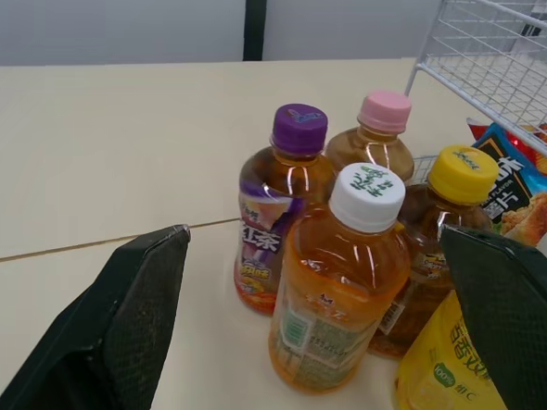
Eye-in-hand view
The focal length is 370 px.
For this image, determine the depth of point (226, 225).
Approx. 344 mm
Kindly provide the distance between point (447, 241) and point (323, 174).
Approx. 115 mm
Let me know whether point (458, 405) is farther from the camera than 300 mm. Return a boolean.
False
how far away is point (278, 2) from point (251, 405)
Approx. 770 mm
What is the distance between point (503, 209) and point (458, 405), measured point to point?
Approx. 150 mm
